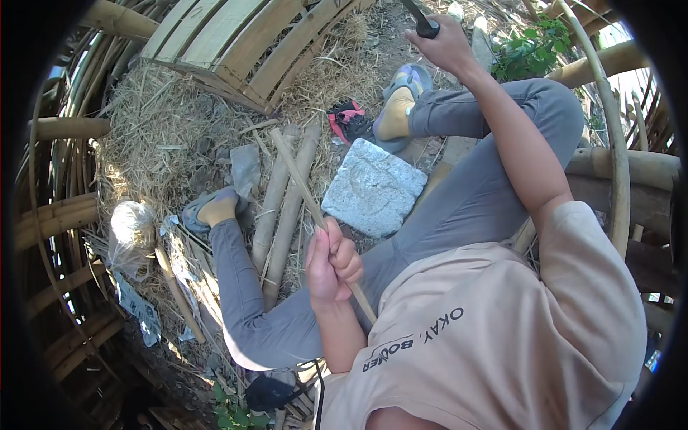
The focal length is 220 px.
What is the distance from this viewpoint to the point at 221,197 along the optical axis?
572 mm

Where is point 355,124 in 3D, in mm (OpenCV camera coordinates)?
(15, -257, 541)

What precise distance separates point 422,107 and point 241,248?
565mm

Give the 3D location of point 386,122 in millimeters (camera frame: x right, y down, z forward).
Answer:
(87, -238, 486)

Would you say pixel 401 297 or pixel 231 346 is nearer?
pixel 401 297

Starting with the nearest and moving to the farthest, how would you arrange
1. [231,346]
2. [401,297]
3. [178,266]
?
1. [401,297]
2. [231,346]
3. [178,266]

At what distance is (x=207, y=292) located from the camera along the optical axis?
62.2 centimetres

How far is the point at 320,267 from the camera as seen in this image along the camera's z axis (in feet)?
0.88

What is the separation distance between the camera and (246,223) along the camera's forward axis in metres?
0.66

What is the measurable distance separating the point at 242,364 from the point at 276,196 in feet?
1.45

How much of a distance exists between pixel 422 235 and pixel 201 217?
2.045ft

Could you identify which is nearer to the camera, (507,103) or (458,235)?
(507,103)

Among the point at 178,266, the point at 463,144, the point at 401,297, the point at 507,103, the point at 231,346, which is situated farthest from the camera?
the point at 178,266

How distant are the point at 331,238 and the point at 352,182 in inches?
10.30

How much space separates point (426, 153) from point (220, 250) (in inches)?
24.83

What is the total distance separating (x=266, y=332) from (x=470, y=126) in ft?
1.94

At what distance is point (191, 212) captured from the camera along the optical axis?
578 mm

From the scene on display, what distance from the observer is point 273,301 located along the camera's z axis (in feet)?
1.96

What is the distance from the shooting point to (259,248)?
1.922ft

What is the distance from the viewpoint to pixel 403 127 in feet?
1.50

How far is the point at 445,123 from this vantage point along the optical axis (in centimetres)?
38.9

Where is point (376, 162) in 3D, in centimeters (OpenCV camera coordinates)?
(6.1, -13.6, 49.2)

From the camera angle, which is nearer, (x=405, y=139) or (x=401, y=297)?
(x=401, y=297)
